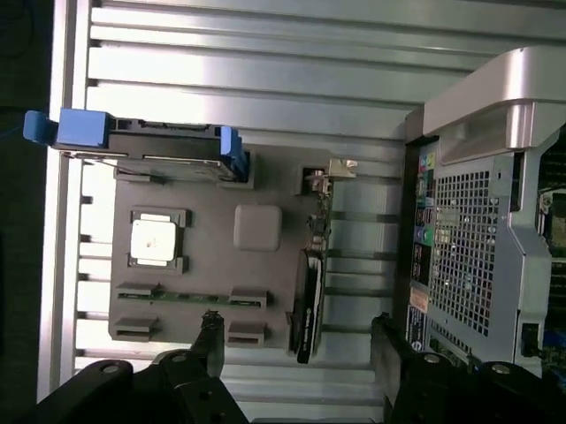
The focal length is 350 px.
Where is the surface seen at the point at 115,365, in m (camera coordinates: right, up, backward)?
(-0.045, -0.040, -0.093)

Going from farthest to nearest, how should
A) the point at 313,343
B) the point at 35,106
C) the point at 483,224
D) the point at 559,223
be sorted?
the point at 35,106 → the point at 559,223 → the point at 313,343 → the point at 483,224

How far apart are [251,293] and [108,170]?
193 mm

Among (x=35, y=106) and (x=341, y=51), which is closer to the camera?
(x=341, y=51)

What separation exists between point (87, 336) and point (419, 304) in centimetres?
33.9

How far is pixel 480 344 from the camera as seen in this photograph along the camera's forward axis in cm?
23.3

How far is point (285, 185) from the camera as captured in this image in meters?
0.36

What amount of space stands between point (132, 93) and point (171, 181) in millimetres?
101

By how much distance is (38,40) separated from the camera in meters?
1.21

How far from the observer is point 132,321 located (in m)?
0.34

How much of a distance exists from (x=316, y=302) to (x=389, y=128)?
0.658ft

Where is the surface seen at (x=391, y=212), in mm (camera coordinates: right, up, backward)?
(115, 4, -366)

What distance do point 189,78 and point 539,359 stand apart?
368 mm

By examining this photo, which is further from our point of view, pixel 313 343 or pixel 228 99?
pixel 228 99

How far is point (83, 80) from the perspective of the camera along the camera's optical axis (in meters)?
0.35

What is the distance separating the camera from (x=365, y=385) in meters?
0.37

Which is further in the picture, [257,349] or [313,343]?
[257,349]

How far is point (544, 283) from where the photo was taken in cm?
19.8

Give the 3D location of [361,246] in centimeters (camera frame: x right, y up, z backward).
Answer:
(8.3, -3.2, -36.7)

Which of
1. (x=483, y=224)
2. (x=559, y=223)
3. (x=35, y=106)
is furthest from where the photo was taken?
(x=35, y=106)

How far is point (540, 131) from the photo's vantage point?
19.9cm

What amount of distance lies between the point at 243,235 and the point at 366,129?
21.1 cm

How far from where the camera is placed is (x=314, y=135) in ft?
1.19
